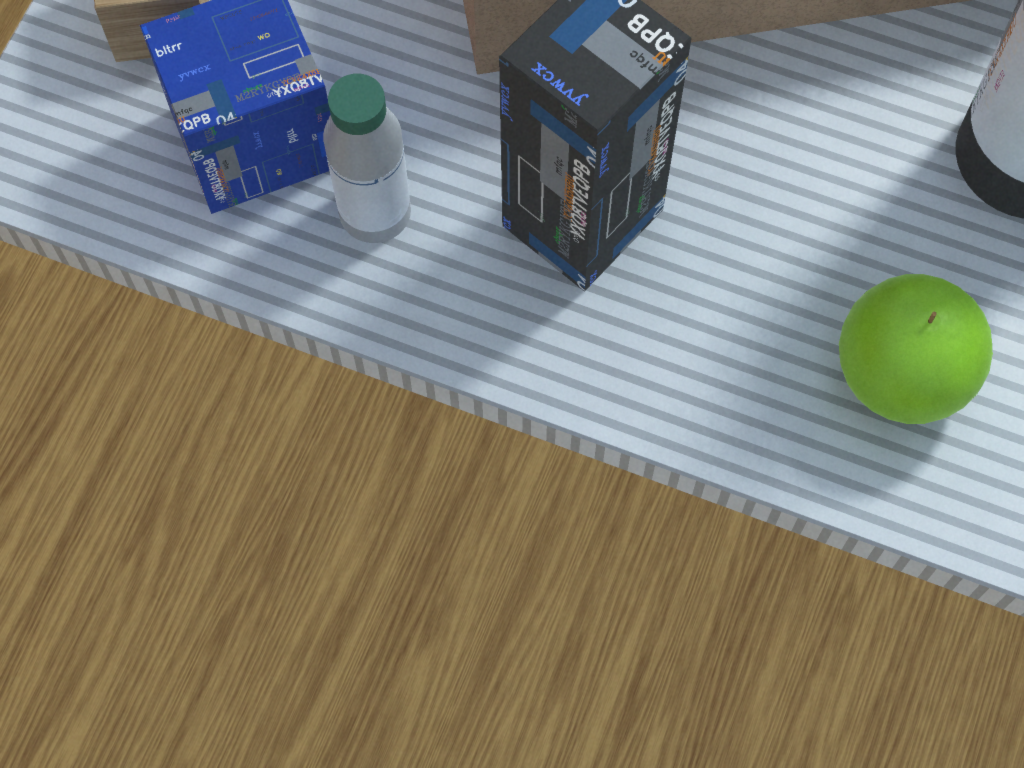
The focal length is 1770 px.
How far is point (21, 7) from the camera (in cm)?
207.1
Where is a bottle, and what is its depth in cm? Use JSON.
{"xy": [366, 160], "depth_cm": 96.0}
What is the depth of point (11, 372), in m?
1.903
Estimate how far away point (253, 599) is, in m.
1.811
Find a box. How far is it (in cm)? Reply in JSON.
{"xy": [589, 130], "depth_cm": 86.7}
